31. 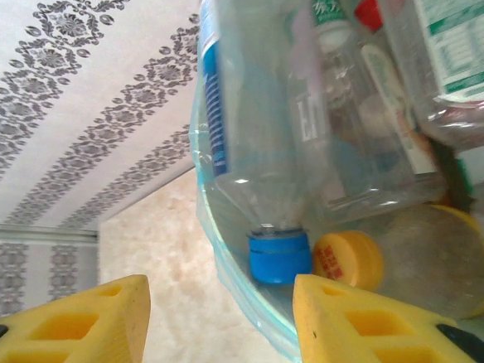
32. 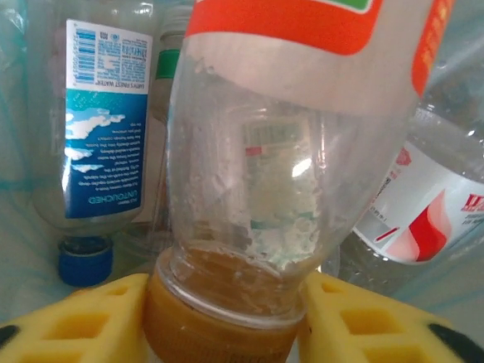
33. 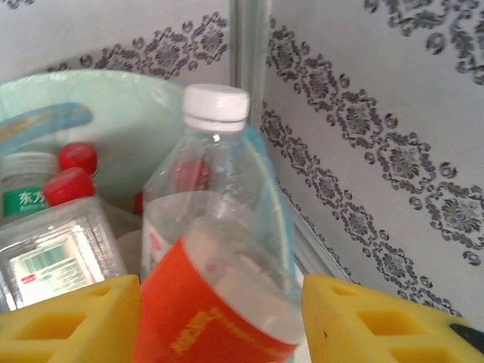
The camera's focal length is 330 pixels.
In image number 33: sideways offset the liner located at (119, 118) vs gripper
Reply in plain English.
80 mm to the left.
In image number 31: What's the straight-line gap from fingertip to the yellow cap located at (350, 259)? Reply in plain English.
78 mm, roughly.
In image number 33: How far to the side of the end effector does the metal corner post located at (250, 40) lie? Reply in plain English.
For the metal corner post located at (250, 40): 40 mm to the right.
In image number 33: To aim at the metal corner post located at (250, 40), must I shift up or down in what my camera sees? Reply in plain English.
Nudge it up.
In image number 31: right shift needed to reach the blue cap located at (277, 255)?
Yes.
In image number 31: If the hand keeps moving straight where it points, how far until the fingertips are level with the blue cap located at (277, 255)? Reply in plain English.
About 53 mm along the axis.
